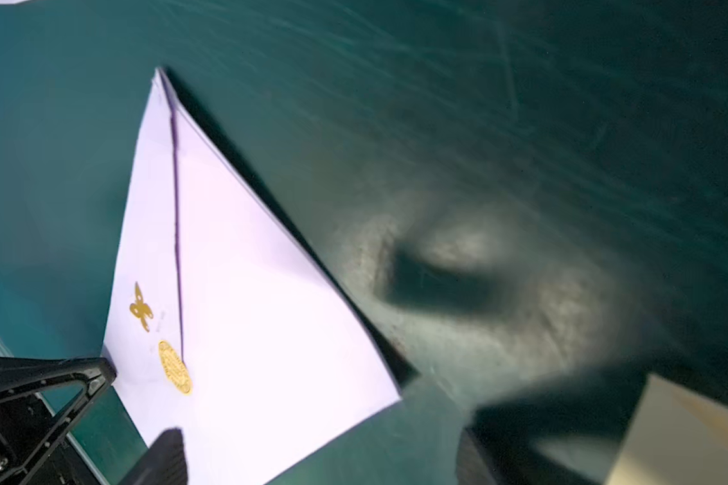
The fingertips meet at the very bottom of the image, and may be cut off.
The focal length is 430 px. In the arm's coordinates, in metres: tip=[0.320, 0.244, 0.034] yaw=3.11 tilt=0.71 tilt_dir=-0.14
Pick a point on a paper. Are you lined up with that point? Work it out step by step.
Paper: pixel (245, 356)
Going straight down, the gripper lands at: (375, 394)
Offset right in the picture ≈ -0.052 m
Offset up in the picture ≈ -0.017 m (measured parallel to the ground, though from here the point appears above the landing spot)
Picture right, in the arm's axes = (cos(yaw), sin(yaw)) = (cos(3.11), sin(3.11)) = (-1.000, 0.032)
Picture up, in the arm's axes = (-sin(yaw), cos(yaw)) = (-0.032, -1.000)
Move = offset right * picture right + offset up * picture up = -0.052 * (-1.000, 0.032) + (-0.017) * (-0.032, -1.000) = (0.053, 0.015) m
Goal = tip + move = (0.320, 0.244) + (0.053, 0.015) = (0.373, 0.259) m
Length of the move = sqrt(0.053^2 + 0.015^2) = 0.055 m
Lined up (within 0.02 m)? 0.055 >= 0.02, so no
